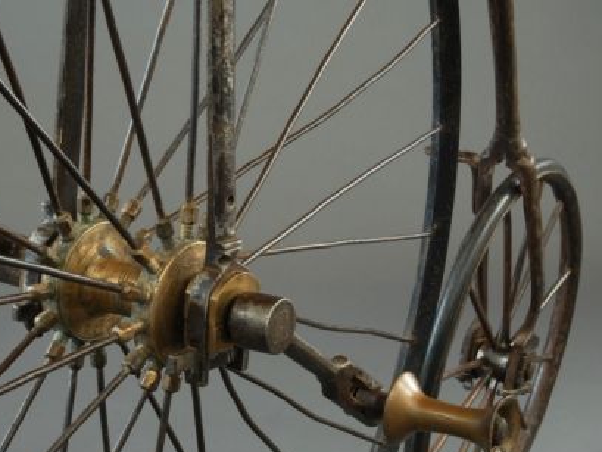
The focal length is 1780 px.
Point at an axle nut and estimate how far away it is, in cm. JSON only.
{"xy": [261, 323], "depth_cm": 120.0}
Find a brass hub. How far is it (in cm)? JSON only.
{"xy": [130, 274], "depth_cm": 125.9}
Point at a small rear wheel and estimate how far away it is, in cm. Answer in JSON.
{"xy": [492, 358], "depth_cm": 159.8}
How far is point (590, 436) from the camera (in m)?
1.834
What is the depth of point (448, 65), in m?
1.485
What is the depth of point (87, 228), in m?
1.281
